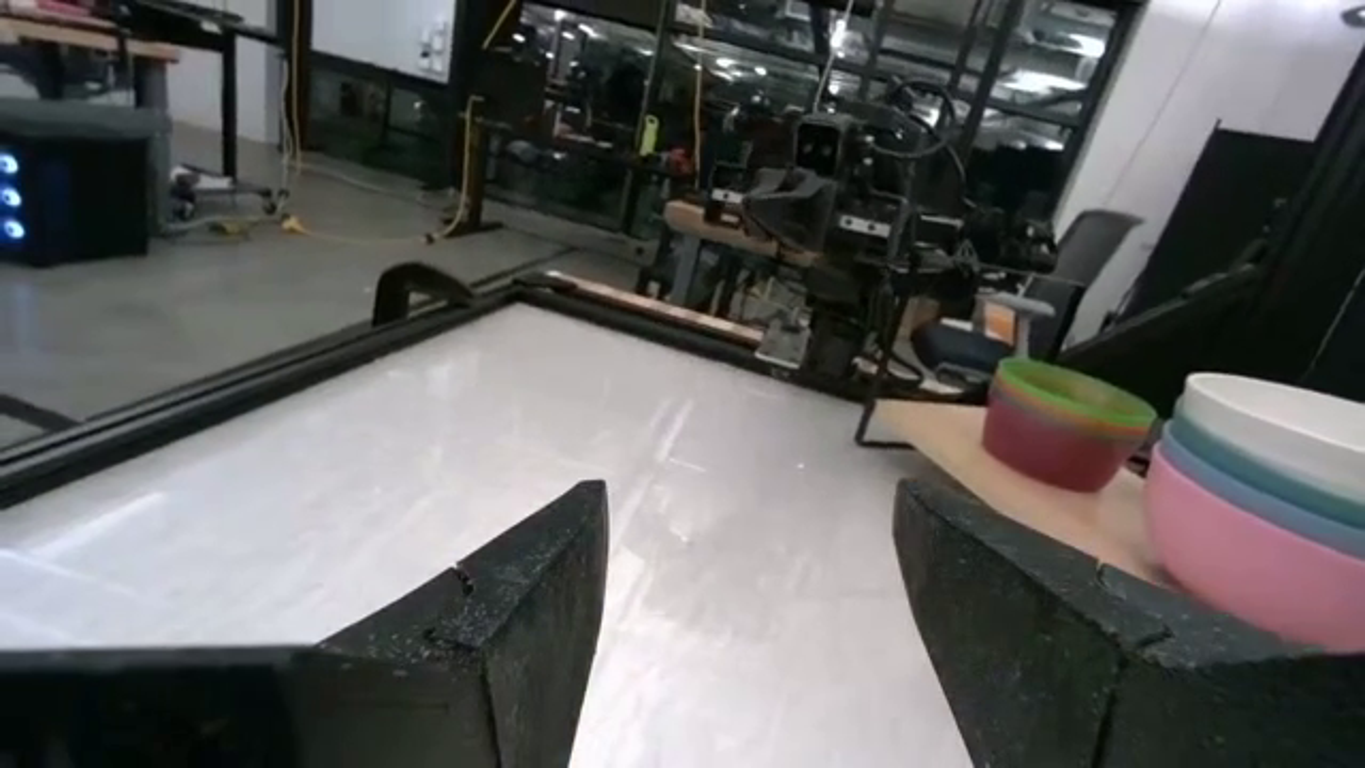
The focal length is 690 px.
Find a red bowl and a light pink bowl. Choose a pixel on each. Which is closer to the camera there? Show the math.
Red bowl: at (1050, 451), depth: about 53.1 cm
Light pink bowl: at (1250, 574), depth: about 36.7 cm
Depths: 36.7 < 53.1
Closer to the camera: light pink bowl
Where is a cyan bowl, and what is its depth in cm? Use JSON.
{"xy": [1253, 481], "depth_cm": 36.4}
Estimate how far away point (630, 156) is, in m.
4.333
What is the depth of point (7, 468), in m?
0.327
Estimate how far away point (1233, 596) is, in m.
0.378
